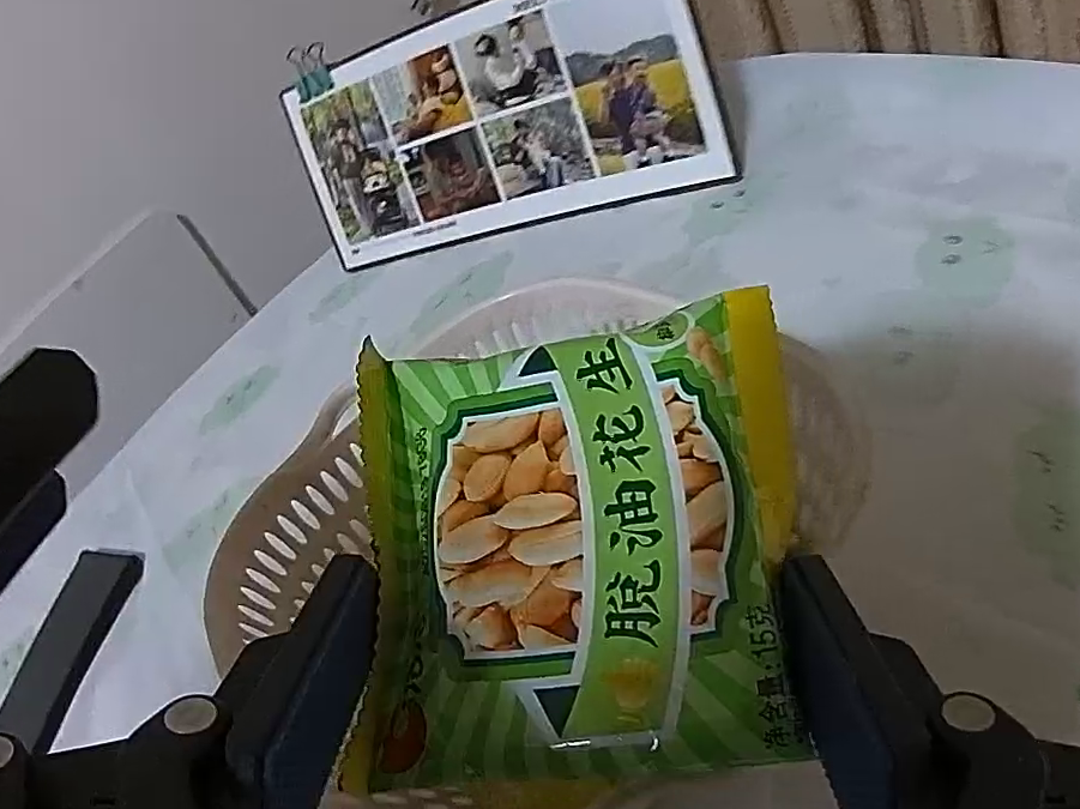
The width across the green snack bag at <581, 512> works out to 3in.
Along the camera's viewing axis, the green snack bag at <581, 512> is 5in out.
